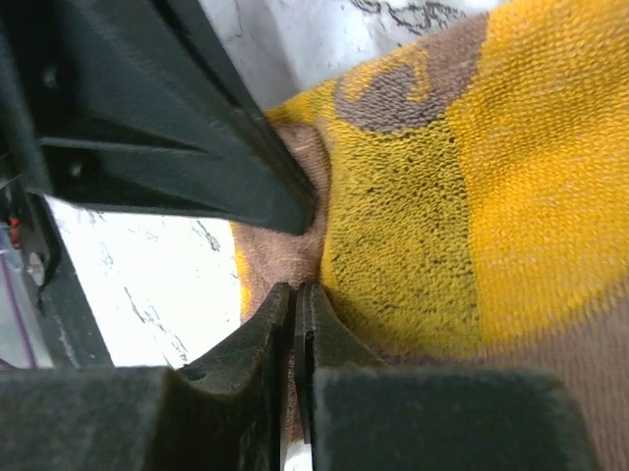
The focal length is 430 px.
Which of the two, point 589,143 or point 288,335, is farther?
point 288,335

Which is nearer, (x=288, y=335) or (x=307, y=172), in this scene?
(x=288, y=335)

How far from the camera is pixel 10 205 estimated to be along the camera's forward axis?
0.384 metres

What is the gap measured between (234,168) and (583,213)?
0.299 feet

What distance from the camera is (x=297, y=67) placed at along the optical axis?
15.8 cm

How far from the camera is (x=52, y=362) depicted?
40.0cm

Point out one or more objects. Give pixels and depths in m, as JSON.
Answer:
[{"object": "towel", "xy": [538, 147], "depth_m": 0.097}]

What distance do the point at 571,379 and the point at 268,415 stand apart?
0.071m

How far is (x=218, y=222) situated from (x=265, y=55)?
7.8 cm

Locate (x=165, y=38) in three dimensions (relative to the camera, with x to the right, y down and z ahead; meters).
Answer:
(-0.037, -0.049, 0.106)

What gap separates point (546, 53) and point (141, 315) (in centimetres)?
25.8

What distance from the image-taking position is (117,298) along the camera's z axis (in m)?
0.292

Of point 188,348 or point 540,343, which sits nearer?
point 540,343

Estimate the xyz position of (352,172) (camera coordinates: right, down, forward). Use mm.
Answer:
(11, -18, 123)

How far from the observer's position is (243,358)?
0.082 m

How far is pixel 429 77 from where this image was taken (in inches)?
3.98

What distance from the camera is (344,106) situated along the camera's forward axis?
0.119m

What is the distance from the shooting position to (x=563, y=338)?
0.098 meters
